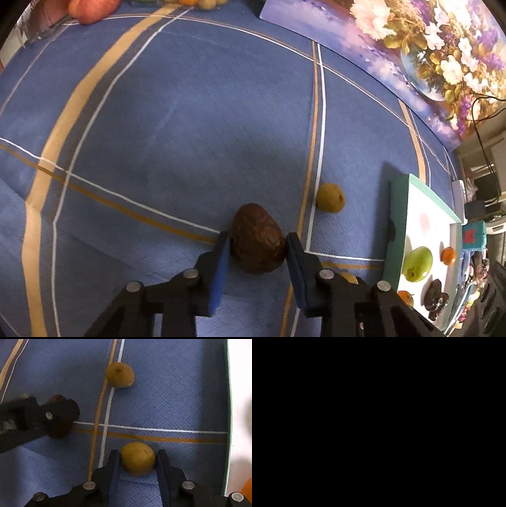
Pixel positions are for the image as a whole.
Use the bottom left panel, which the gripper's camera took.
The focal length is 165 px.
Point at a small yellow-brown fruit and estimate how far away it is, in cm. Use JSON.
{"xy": [137, 457], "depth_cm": 11.0}
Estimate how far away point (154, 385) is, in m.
0.147
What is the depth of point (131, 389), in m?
0.151
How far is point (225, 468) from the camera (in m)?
0.103
